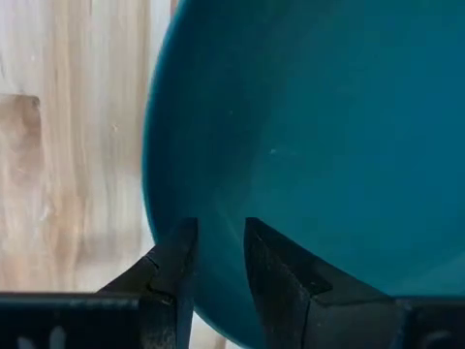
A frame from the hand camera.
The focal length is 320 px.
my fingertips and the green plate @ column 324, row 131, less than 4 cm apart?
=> No
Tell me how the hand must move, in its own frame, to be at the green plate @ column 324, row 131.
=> 4.0 cm right / 3.0 cm up / 2.6 cm forward
